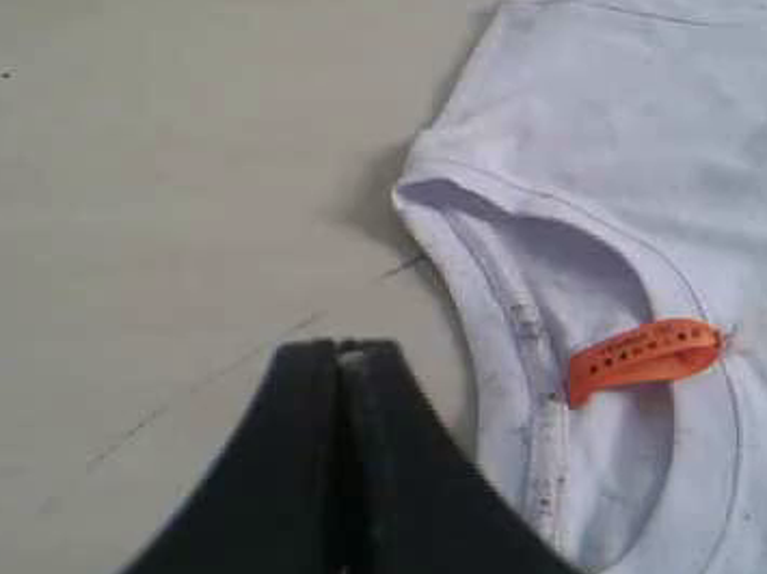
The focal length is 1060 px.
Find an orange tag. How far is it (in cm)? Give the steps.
Pixel: (670, 348)
Edges: (568, 377), (722, 334)
Apparent size = sqrt((722 - 568)^2 + (377 - 334)^2) = 160 px
True size: about 4.9 cm
Distance = focal length * true size / apparent size = 1060 * 4.9 / 160 = 32.5 cm
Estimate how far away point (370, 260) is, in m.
0.387
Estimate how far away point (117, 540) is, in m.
0.303
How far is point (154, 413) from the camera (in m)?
0.339
